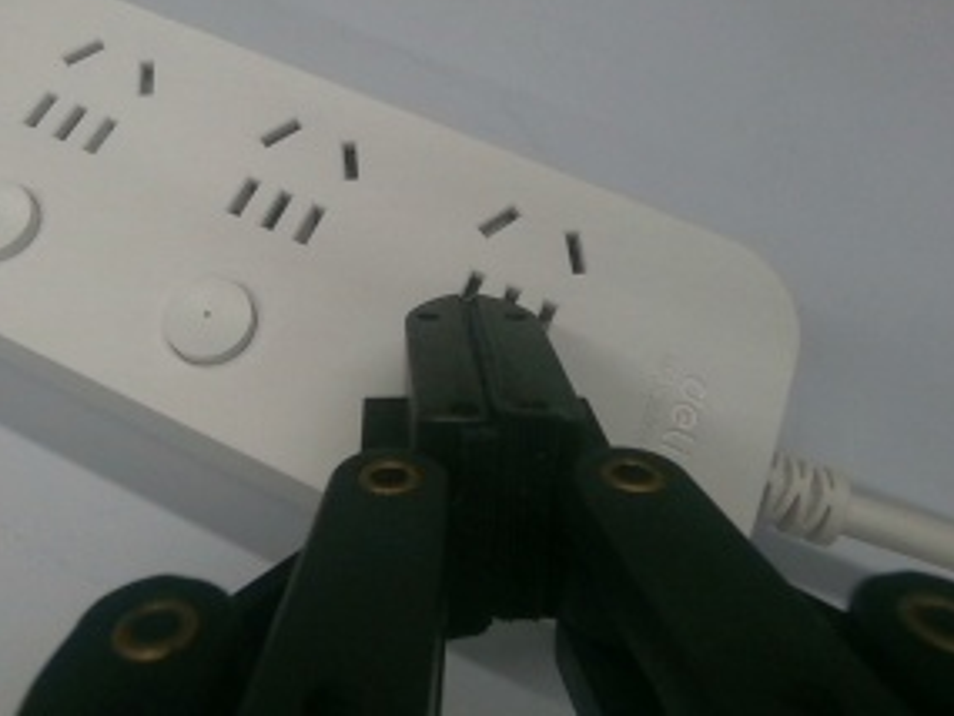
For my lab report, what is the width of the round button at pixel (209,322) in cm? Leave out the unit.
1.4
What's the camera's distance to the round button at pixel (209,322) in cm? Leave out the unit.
11.3
